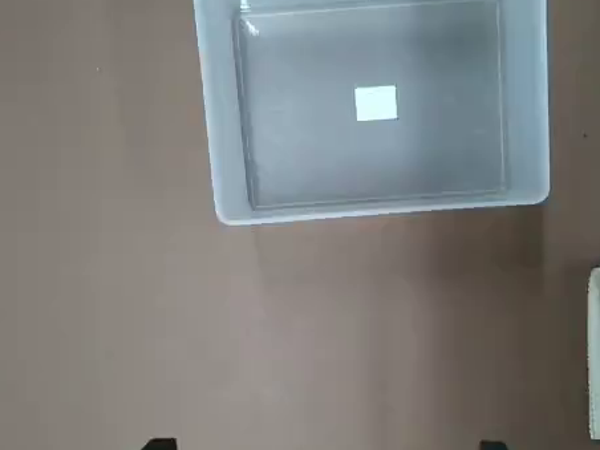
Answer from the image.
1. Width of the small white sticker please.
4.6cm
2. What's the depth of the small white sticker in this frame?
58.0cm
